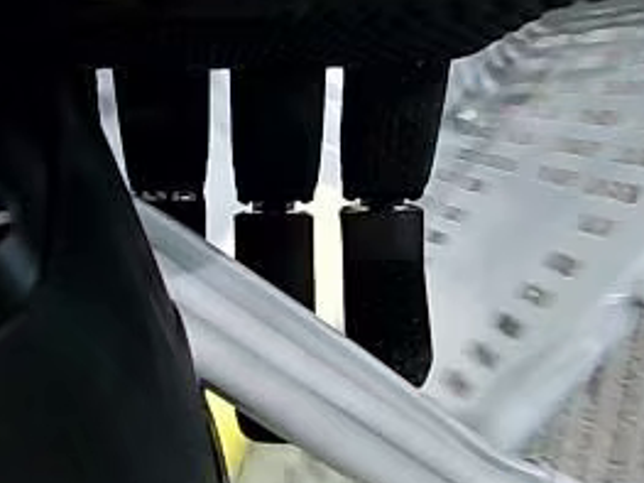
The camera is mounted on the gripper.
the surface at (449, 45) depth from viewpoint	77 mm
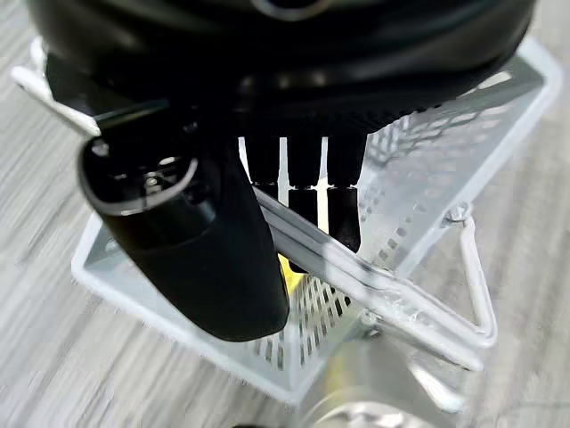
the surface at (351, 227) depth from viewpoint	131 mm
